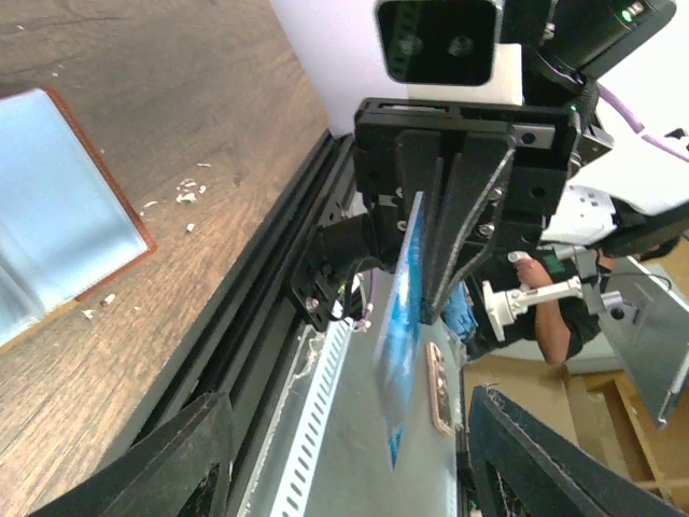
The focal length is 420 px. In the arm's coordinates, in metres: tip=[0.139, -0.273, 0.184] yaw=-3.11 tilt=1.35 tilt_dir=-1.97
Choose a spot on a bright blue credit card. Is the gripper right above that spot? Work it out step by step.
Bright blue credit card: at (398, 347)
Going straight down, the gripper lands: left of the picture
Error right in the picture ≈ 0.012 m
Error up in the picture ≈ 0.020 m
Picture right, in the arm's axes = (cos(yaw), sin(yaw)) = (cos(-3.11), sin(-3.11)) = (-1.000, -0.032)
Picture up, in the arm's axes = (-sin(yaw), cos(yaw)) = (0.032, -1.000)
Move = error right × picture right + error up × picture up = 0.012 × (-1.000, -0.032) + 0.020 × (0.032, -1.000) = (-0.011, -0.020) m
New position = tip + move = (0.139, -0.273) + (-0.011, -0.020) = (0.128, -0.293) m
Distance to move = √((-0.011)² + (-0.020)²) = 0.023 m
Lined up (within 0.02 m)? 0.023 ≥ 0.02, so no
